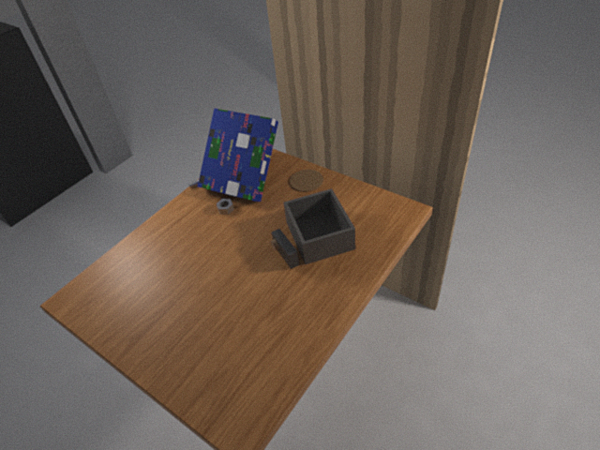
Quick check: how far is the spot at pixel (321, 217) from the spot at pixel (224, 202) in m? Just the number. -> 0.260
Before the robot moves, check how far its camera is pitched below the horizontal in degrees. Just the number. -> 45
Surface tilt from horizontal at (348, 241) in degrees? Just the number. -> 90
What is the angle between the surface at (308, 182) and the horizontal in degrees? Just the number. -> 0
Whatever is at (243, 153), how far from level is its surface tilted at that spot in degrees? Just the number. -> 45
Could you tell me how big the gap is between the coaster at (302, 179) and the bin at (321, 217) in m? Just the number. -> 0.088
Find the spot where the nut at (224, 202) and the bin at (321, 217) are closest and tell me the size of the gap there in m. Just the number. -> 0.152
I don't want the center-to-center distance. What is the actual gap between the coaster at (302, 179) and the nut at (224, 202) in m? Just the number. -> 0.170
